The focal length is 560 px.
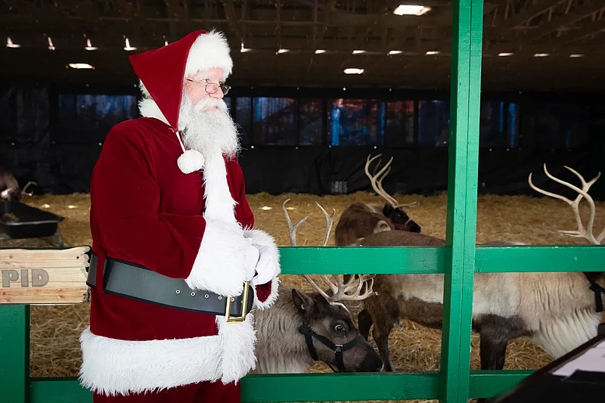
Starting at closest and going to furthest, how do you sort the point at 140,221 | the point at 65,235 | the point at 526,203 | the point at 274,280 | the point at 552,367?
1. the point at 552,367
2. the point at 140,221
3. the point at 274,280
4. the point at 65,235
5. the point at 526,203

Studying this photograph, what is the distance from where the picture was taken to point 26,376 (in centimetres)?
206

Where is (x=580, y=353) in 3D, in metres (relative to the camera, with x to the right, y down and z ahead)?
(0.52, 0.28, 1.04)

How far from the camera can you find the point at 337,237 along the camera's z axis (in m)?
6.07

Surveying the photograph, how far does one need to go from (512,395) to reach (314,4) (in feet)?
17.1

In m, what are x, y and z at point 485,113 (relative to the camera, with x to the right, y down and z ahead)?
(4.24, -2.05, 13.01)

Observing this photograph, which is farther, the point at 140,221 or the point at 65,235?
the point at 65,235

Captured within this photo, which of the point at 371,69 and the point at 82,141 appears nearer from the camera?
the point at 371,69

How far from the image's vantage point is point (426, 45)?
7641 millimetres

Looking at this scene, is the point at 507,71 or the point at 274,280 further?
the point at 507,71

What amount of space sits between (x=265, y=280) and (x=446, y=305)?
84 centimetres

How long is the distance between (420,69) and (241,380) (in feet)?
28.4

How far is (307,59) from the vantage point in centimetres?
889

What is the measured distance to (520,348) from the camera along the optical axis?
407 cm

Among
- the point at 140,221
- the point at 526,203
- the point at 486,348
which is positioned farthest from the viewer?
the point at 526,203

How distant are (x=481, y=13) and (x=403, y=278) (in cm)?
206

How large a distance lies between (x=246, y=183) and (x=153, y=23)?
620cm

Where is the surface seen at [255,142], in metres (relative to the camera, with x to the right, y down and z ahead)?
(-1.05, -1.33, 12.66)

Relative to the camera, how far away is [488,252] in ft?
7.09

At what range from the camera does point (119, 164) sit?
1523 millimetres

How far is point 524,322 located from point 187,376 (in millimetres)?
2422

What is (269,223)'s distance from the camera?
8266 mm

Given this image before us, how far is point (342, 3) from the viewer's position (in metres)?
5.97
